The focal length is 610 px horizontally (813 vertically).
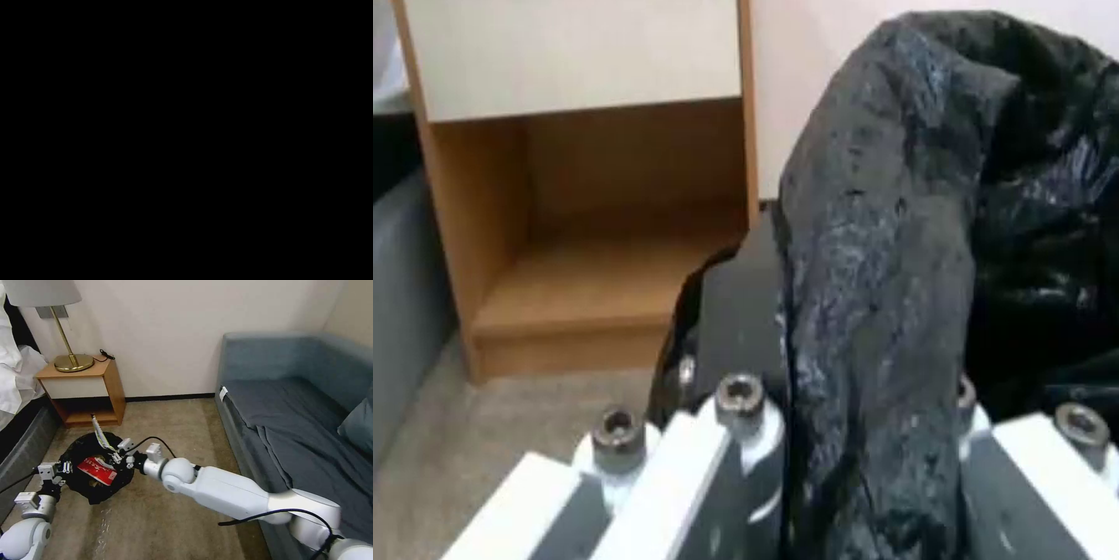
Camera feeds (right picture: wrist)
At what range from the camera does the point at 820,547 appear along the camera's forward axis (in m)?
0.093

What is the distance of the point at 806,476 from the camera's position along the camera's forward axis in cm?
9.8

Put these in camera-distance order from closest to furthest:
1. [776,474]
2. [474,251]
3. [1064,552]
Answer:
[1064,552]
[776,474]
[474,251]

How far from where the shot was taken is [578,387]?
81.6 cm

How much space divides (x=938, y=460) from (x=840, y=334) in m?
0.022

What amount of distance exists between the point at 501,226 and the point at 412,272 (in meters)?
0.137

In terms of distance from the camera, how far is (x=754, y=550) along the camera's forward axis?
96 millimetres

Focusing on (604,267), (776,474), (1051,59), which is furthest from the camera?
(604,267)

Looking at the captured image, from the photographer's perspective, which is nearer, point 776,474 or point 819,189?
point 776,474

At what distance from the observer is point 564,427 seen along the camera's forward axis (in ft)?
2.491

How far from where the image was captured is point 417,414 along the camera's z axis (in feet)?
2.597

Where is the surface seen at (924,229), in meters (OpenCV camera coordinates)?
(0.033, -0.007, 0.110)

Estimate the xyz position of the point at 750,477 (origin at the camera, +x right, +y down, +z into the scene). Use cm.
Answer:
(0.1, 2.2, 9.2)

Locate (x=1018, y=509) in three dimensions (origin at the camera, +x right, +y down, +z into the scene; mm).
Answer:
(36, 23, 81)

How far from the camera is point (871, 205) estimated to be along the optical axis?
113mm

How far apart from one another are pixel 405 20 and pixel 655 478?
731mm

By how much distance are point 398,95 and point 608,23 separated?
0.968 feet

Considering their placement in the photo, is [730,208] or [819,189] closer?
[819,189]

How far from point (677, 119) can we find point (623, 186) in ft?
0.441

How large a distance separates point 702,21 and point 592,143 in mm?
435

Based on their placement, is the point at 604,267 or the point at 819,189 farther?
the point at 604,267

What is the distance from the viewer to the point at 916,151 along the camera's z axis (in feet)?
0.393

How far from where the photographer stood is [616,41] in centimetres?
67.9
